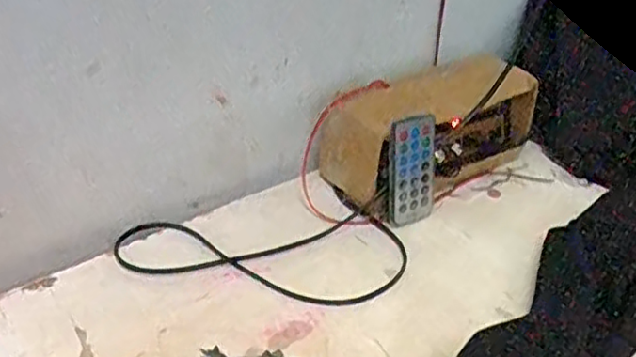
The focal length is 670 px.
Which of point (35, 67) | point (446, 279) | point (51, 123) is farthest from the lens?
point (446, 279)

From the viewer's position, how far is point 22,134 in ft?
1.397

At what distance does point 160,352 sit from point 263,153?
196mm

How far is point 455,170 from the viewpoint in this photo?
0.571 m

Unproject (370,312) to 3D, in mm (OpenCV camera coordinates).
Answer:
(35, 91, 453)

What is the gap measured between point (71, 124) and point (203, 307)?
152 mm

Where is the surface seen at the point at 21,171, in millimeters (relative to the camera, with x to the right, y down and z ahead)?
(-197, -5, 444)

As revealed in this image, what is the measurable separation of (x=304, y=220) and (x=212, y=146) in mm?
94

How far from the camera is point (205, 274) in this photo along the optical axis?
479mm

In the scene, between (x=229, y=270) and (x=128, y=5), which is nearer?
(x=128, y=5)

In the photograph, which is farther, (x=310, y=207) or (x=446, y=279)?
(x=310, y=207)

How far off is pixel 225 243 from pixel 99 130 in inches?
4.81

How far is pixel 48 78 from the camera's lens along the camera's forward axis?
1.336 feet

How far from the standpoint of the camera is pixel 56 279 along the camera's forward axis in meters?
0.471

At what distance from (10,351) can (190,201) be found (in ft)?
0.579

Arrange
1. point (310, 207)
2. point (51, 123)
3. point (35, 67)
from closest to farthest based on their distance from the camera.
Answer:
point (35, 67), point (51, 123), point (310, 207)

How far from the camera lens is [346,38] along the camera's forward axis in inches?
21.66

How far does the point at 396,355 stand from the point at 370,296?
0.167 feet

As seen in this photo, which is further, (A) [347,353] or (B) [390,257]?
(B) [390,257]

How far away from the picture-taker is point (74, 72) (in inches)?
16.51

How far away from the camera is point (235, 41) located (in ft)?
1.630

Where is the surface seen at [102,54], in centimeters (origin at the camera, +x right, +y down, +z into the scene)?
(-13.8, -7.9, 42.6)

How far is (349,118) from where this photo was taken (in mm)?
522
